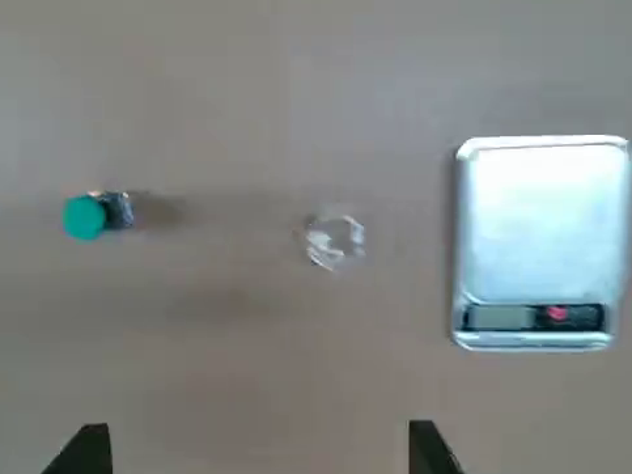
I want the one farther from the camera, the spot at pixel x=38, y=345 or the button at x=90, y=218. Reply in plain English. the spot at pixel x=38, y=345
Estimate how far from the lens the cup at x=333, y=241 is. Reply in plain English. About 50.4 cm.
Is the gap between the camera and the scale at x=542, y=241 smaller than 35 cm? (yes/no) no
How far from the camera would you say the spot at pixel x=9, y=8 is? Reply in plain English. The camera is 47.4 cm from the spot at pixel x=9, y=8.
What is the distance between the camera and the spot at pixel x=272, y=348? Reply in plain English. 52.4 cm.
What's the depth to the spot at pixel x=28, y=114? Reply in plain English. Estimated at 49.0 cm.
